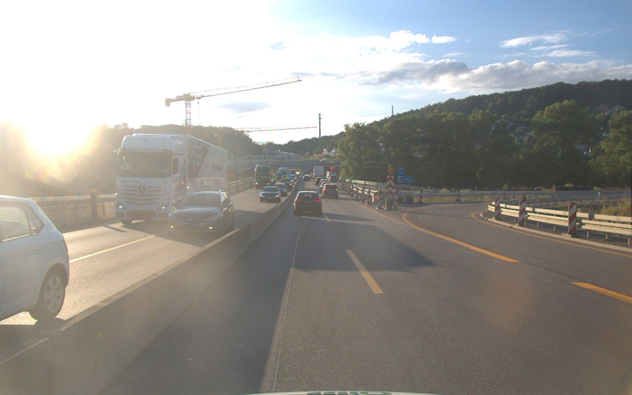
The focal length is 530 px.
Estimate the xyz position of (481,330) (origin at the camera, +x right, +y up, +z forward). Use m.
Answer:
(1.85, -1.50, 6.14)

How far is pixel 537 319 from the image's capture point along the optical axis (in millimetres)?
6677

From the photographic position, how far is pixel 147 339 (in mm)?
5121

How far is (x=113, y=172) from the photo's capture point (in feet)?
178

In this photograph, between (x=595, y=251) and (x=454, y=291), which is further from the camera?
(x=595, y=251)

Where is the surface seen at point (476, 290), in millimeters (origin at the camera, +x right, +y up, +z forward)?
(2559, -1509, 8766)

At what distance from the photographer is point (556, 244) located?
17.3 metres

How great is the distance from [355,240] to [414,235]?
3.53 meters

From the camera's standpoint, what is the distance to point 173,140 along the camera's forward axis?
2419cm

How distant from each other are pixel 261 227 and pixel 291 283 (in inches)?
383

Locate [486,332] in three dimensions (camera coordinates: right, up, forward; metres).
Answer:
(1.86, -1.49, 5.99)

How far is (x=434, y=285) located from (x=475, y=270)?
2.28 metres

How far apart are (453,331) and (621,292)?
424 cm

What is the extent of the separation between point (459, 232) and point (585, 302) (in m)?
13.7

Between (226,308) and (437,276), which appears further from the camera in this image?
(437,276)

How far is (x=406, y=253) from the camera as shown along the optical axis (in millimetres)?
13753

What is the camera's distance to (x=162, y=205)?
23505mm

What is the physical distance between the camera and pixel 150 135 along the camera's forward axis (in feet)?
85.1

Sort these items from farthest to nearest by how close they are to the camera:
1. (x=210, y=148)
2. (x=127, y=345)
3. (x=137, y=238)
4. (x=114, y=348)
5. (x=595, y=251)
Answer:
(x=210, y=148) > (x=137, y=238) > (x=595, y=251) > (x=127, y=345) > (x=114, y=348)

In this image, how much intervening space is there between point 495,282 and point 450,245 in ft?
21.7

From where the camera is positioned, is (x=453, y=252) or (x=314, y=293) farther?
(x=453, y=252)

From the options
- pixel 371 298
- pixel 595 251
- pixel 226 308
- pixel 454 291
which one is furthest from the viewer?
pixel 595 251

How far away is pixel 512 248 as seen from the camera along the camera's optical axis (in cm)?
1559
